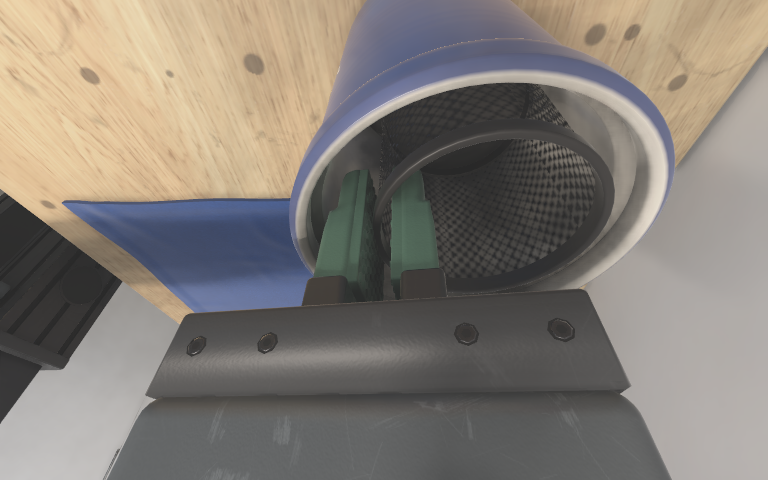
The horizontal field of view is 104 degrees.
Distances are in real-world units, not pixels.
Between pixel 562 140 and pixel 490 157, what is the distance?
114 millimetres

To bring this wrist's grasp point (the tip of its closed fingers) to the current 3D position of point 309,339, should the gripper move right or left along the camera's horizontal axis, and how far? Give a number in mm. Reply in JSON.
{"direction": "left", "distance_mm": 18}

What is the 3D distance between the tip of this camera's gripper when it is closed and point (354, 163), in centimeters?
6.5

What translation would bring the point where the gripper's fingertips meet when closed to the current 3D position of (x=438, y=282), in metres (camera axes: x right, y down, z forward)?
(0.012, 0.027, -0.054)

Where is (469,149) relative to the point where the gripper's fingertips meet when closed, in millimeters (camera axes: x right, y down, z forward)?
(52, -41, 60)

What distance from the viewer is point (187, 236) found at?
0.345 meters

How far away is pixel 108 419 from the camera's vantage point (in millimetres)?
1046

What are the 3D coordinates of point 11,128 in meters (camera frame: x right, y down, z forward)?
(-0.310, -0.093, 0.251)

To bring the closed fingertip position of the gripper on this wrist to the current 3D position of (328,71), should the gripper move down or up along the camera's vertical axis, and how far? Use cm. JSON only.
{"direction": "up", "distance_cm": 10.4}

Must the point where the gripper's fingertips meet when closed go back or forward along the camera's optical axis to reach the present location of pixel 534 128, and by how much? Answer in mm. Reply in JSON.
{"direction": "back", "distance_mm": 50}

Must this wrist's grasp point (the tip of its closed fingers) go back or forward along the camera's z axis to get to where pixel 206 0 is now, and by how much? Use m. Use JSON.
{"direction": "forward", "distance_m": 0.055}

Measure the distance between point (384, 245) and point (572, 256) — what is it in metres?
0.073

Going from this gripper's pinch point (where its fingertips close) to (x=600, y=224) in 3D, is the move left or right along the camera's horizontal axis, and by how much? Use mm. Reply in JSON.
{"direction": "right", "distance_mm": 73}

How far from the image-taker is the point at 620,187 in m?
0.105

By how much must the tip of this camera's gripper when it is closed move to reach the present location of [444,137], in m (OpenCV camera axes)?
(0.015, -0.013, -0.044)

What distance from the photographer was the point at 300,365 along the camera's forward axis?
63 mm

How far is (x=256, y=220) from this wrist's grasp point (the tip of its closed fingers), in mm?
238

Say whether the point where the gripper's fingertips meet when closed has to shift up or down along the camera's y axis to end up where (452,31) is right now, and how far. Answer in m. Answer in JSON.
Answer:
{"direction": "up", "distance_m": 0.044}

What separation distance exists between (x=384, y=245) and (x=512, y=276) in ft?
0.201

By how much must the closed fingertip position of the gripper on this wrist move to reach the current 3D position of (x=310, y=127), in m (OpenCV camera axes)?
(-0.062, -0.076, 0.117)
